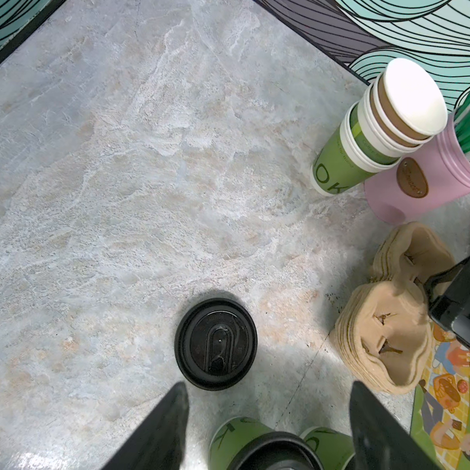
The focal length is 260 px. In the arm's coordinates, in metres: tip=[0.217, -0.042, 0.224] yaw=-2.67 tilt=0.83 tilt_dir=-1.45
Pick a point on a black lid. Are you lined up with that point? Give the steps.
Black lid: pixel (216, 335)
Spot straight below the gripper: (198, 353)
Gap right in the picture: about 0.017 m
Gap up in the picture: about 0.016 m
Picture right, in the arm's axes = (cos(yaw), sin(yaw)) = (cos(-2.67), sin(-2.67)) = (-0.891, -0.454)
Picture up, in the arm's axes = (-sin(yaw), cos(yaw)) = (0.454, -0.891)
Move = gap right * picture right + gap up * picture up = 0.017 * (-0.891, -0.454) + 0.016 * (0.454, -0.891) = (-0.008, -0.022) m
Target = tip + move = (0.217, -0.042) + (-0.008, -0.022) = (0.209, -0.064) m
Length of the move = sqrt((-0.008)^2 + (-0.022)^2) = 0.023 m
Lined up (within 0.02 m)? 0.023 >= 0.02, so no
